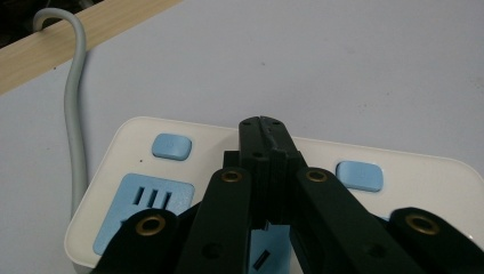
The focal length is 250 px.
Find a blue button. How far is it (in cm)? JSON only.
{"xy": [171, 145], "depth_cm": 11.6}
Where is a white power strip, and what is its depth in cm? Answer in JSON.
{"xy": [434, 184], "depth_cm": 10.1}
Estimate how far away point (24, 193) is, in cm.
14.2
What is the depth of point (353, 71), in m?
0.17
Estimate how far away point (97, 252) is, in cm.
9.6
